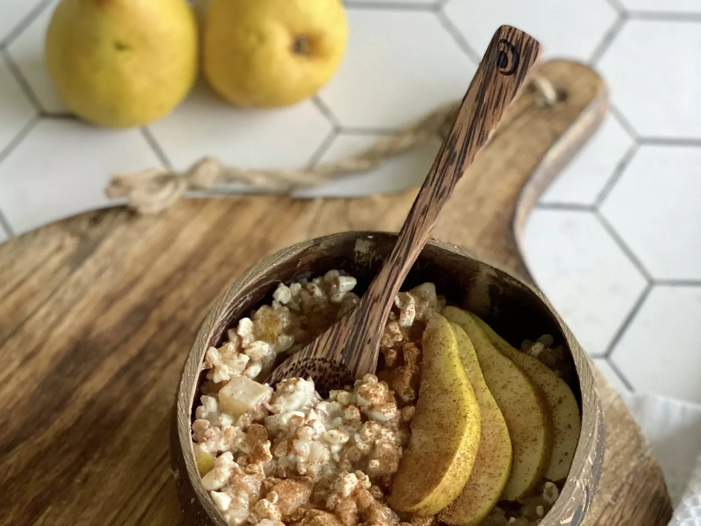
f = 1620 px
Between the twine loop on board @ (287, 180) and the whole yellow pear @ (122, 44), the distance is 79 mm.
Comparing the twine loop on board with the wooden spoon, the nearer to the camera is the wooden spoon.
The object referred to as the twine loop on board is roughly 174 mm long.
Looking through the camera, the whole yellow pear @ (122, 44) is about 602 mm away.
